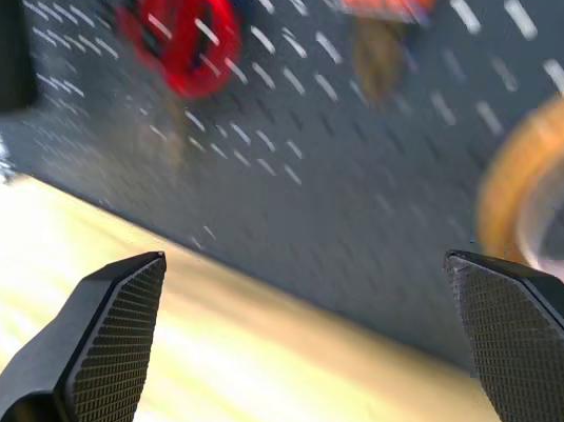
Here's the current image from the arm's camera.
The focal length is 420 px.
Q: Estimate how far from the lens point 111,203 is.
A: ~48.6 centimetres.
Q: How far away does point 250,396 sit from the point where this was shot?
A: ~31.8 centimetres.
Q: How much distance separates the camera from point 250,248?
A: ~38.2 centimetres.
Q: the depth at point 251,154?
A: ~30.8 centimetres.
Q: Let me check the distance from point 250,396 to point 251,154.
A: ~18.6 centimetres.
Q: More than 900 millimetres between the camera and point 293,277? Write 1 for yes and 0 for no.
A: 0
